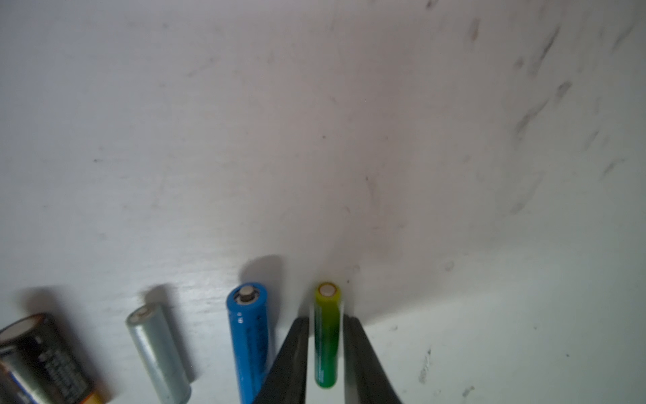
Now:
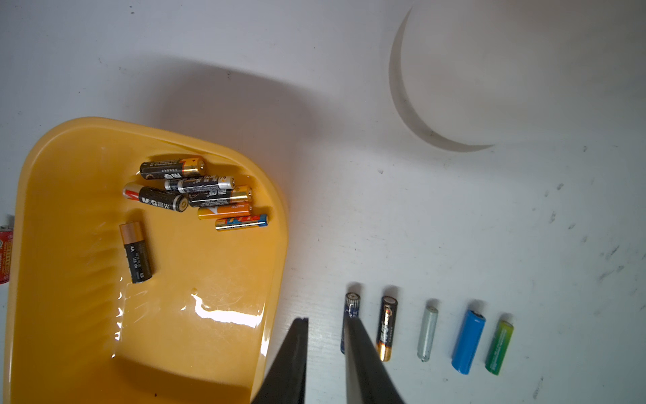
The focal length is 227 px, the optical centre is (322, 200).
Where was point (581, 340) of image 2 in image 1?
[494, 268]
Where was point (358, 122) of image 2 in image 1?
out of view
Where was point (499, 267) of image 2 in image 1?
[279, 168]
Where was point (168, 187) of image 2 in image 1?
out of view
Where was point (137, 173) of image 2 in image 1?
out of view
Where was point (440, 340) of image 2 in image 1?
[213, 355]
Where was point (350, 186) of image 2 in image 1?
out of view
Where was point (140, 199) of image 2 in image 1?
out of view
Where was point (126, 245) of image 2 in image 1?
out of view
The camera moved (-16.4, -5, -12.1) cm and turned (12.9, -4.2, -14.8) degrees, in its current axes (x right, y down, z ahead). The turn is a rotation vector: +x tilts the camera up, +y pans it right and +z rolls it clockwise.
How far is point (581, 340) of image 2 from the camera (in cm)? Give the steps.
In image 1: (494, 268)
Lens distortion: small, but non-square pixels can throw off triangulation
Depth by eye ≈ 20.4 cm
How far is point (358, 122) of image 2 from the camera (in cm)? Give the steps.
In image 1: out of view, so can't triangulate
Depth by eye ≈ 19.0 cm
